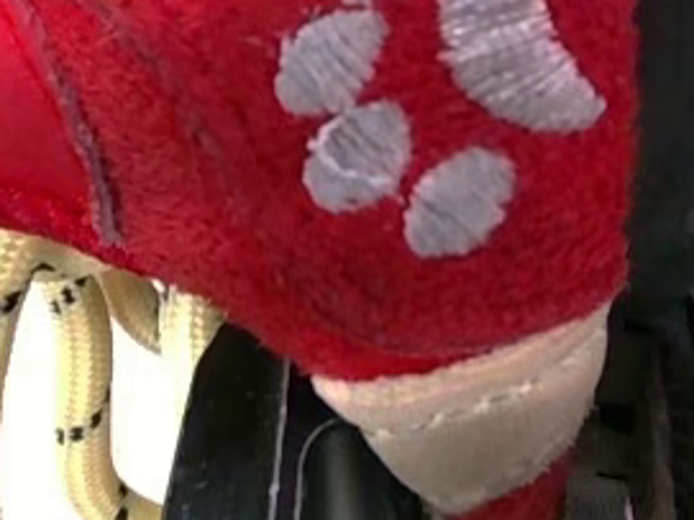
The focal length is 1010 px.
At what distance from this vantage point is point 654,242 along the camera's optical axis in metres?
0.064

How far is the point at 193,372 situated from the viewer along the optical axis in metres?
0.074

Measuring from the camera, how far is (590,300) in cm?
5.7

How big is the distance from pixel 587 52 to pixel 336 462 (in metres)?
0.031

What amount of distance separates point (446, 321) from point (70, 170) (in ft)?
0.073

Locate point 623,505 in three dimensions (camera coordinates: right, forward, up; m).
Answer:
(0.021, 0.077, -0.018)

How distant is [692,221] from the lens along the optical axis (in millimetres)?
64

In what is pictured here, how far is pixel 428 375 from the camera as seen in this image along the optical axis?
5.9 cm

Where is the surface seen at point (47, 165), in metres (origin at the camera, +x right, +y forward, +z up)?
(-0.017, 0.055, 0.005)

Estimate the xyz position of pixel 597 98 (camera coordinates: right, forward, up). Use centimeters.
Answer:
(1.3, 5.2, 0.9)

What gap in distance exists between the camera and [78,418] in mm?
86

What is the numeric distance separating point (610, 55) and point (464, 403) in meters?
0.022

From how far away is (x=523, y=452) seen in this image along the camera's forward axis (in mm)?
64

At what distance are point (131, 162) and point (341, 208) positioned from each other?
0.037ft

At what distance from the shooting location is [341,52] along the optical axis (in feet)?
0.164

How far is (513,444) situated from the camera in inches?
2.48

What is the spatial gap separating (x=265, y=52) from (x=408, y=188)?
0.41 inches
